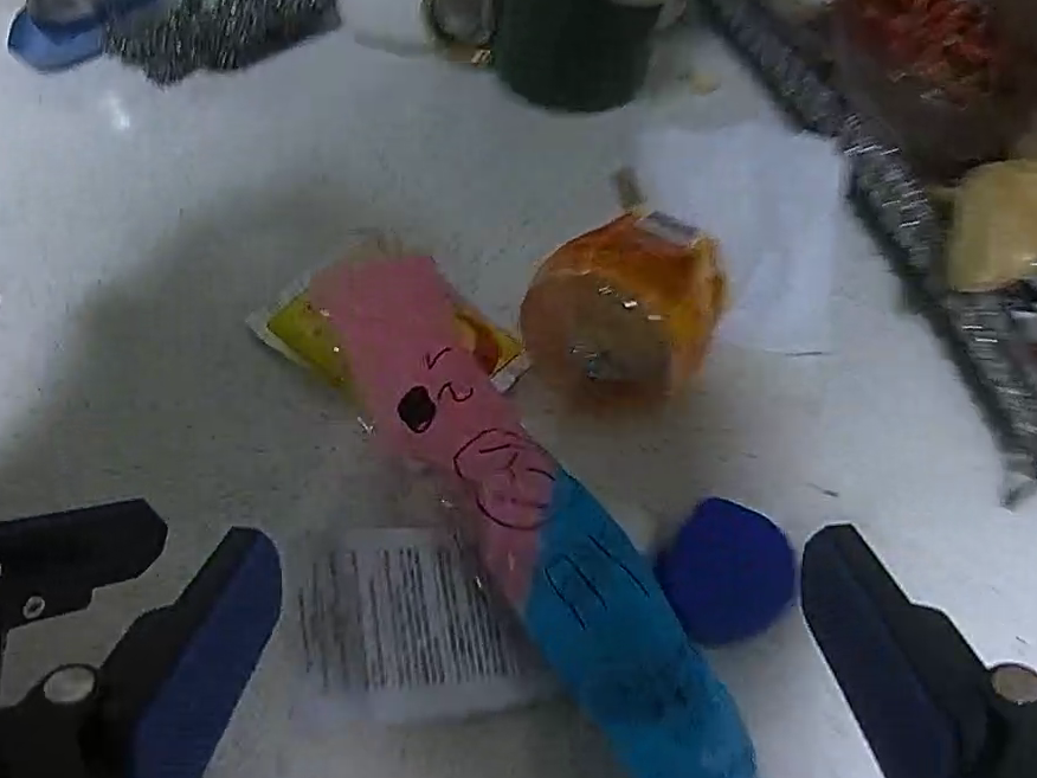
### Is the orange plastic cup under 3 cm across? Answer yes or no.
no

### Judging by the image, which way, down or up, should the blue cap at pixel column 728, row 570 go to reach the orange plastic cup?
up

